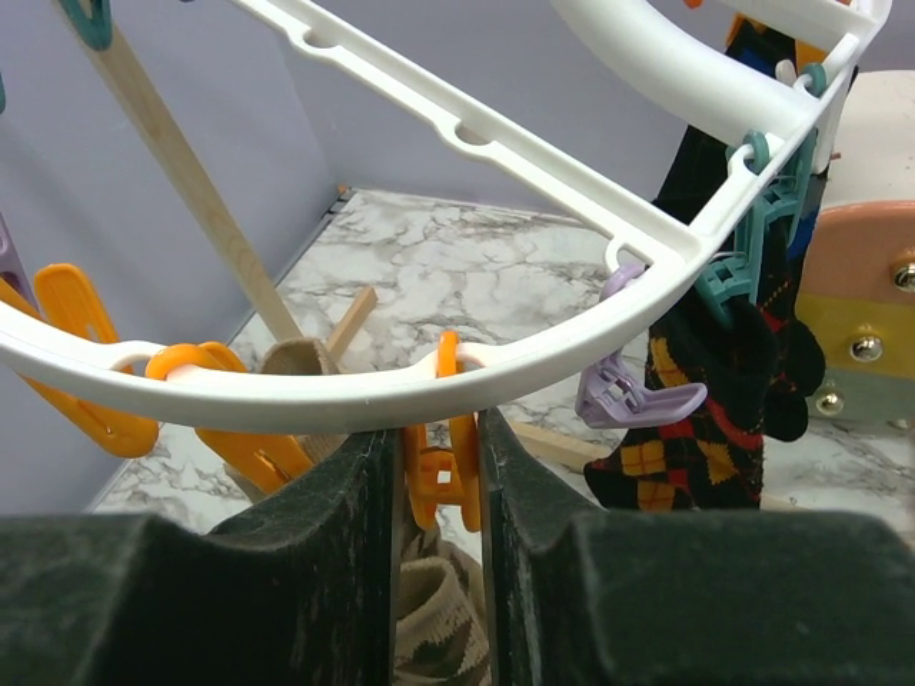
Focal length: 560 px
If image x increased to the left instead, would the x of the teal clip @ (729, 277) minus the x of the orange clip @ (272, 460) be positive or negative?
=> negative
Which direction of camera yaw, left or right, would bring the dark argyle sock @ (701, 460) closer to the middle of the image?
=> right
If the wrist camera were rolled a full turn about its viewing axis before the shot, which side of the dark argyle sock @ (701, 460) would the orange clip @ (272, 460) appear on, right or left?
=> left
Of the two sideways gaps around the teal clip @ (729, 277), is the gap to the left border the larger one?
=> yes
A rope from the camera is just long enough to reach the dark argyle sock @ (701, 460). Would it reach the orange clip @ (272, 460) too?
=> yes
